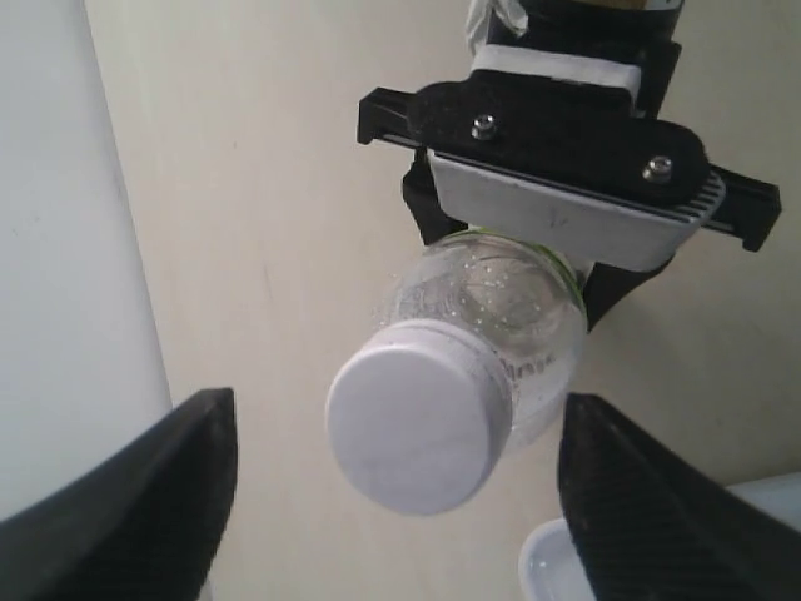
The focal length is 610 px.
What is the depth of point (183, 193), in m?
0.54
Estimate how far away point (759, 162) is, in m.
0.29
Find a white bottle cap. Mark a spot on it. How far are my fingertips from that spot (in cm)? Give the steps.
Where the fingertips would meet: pixel (406, 436), depth ≈ 12.0 cm
White bottle cap: pixel (418, 416), depth ≈ 13.1 cm
Forward = object depth − fingertip depth = 13.1 − 12.0 = 1.1 cm
Right of the fingertips ≈ 0.3 cm
Down from the fingertips ≈ -0.1 cm
Distance = √(forward² + right² + down²) = √(1.1² + 0.3² + (-0.1)²) = 1.1 cm
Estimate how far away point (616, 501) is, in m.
0.09
